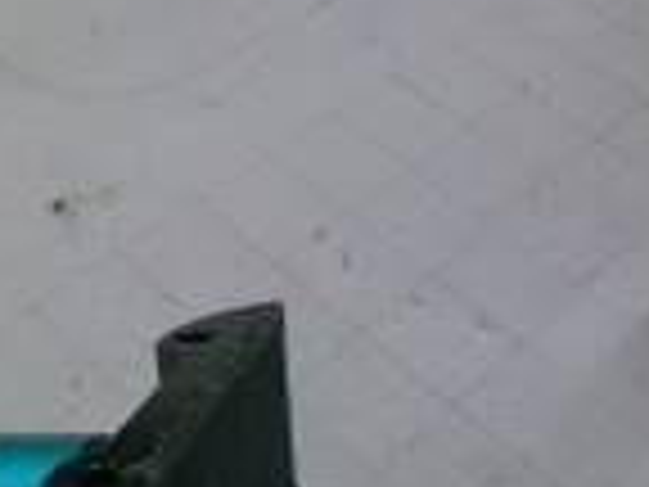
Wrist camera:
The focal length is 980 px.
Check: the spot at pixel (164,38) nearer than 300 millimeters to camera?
Yep
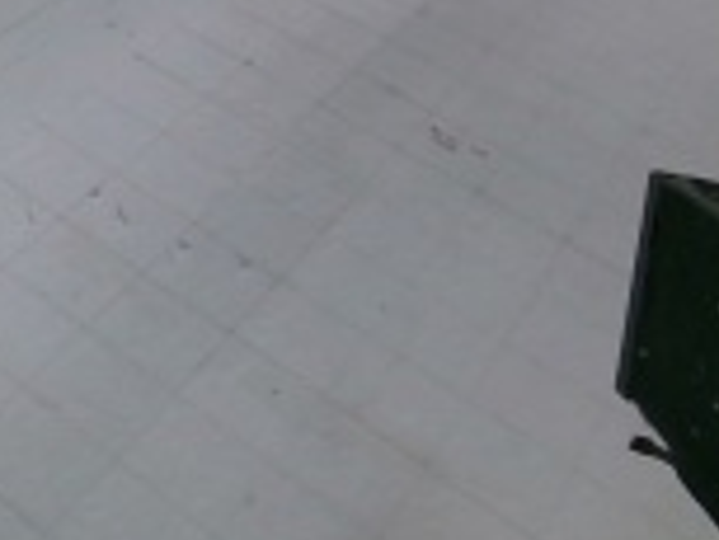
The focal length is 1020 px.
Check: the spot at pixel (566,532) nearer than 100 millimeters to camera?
Nope
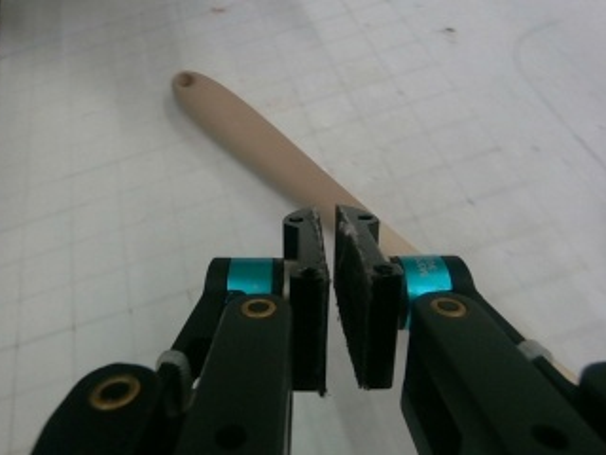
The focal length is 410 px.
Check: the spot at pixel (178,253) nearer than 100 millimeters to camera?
Nope
